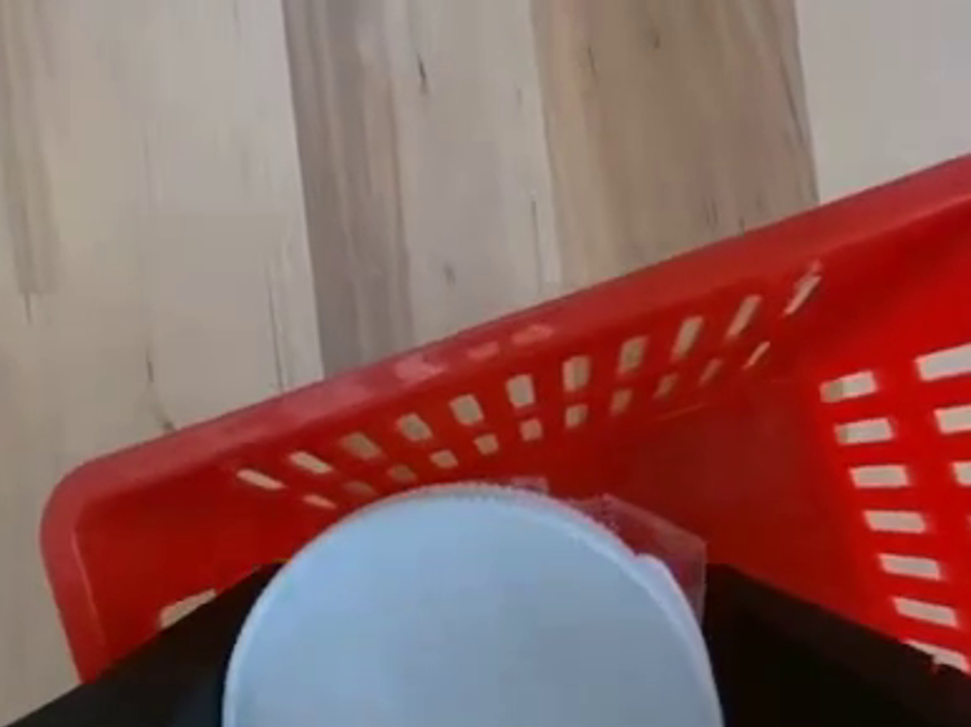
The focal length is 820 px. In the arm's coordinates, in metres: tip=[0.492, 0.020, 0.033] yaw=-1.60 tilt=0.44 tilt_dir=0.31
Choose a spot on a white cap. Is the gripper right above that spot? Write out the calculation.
White cap: pixel (471, 705)
Where the gripper would land: (512, 592)
Gap right in the picture ≈ -0.001 m
Gap up in the picture ≈ -0.005 m
Picture right, in the arm's axes = (cos(yaw), sin(yaw)) = (cos(-1.60), sin(-1.60)) = (-0.029, -1.000)
Picture up, in the arm's axes = (-sin(yaw), cos(yaw)) = (1.000, -0.029)
Move = gap right * picture right + gap up * picture up = -0.001 * (-0.029, -1.000) + (-0.005) * (1.000, -0.029) = (-0.005, 0.001) m
Goal = tip + move = (0.492, 0.020) + (-0.005, 0.001) = (0.487, 0.021) m
Length of the move = sqrt((-0.005)^2 + 0.001^2) = 0.005 m
Lined up (within 0.02 m)? 0.005 < 0.02, so yes
